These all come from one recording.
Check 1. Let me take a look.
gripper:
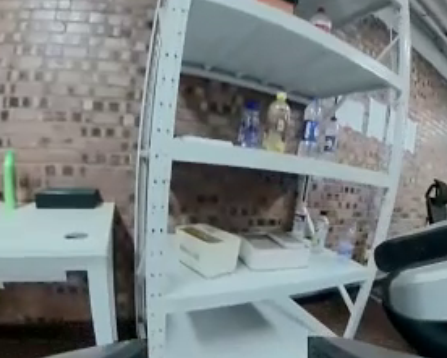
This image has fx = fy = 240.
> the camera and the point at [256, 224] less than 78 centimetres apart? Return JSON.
{"value": false}
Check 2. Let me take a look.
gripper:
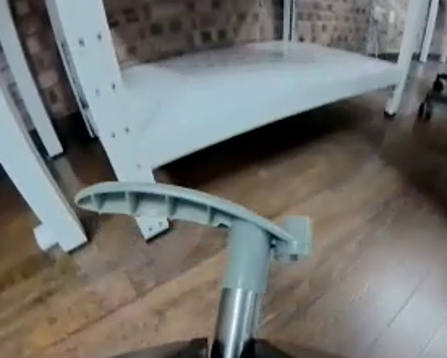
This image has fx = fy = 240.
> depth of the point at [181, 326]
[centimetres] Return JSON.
{"value_cm": 29.6}
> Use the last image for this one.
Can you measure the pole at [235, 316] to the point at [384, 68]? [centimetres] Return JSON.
{"value_cm": 84.8}
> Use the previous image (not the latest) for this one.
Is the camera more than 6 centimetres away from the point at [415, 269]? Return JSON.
{"value": true}
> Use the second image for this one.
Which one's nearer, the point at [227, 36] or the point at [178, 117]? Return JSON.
{"value": "point at [178, 117]"}
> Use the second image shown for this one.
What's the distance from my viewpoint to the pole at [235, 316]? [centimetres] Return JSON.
{"value_cm": 9.4}
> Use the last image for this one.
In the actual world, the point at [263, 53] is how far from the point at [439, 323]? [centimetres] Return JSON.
{"value_cm": 84.7}
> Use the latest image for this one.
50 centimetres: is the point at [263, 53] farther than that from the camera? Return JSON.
{"value": true}
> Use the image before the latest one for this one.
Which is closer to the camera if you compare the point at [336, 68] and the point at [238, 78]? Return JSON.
{"value": "point at [336, 68]"}
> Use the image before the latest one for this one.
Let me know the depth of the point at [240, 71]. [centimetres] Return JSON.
{"value_cm": 115.7}
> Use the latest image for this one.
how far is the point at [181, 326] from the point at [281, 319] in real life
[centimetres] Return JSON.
{"value_cm": 13.8}
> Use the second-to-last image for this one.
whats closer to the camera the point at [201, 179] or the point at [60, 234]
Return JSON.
{"value": "point at [60, 234]"}
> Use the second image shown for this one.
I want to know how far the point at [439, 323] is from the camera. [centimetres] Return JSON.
{"value_cm": 24.4}
